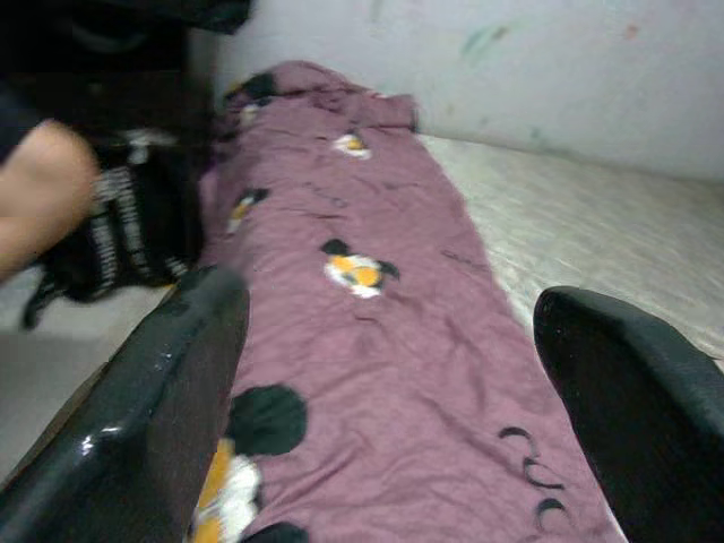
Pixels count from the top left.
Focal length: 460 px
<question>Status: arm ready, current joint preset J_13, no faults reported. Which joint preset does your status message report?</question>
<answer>The status message reports joint preset J_13.</answer>
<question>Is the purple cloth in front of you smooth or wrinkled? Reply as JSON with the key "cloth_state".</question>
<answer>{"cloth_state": "wrinkled"}</answer>
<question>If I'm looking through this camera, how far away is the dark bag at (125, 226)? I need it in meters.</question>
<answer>1.009</answer>
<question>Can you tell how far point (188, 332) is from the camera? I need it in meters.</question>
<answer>0.071</answer>
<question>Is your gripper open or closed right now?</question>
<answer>It is open.</answer>
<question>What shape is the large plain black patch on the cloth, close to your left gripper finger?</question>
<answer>The black patch is roughly round.</answer>
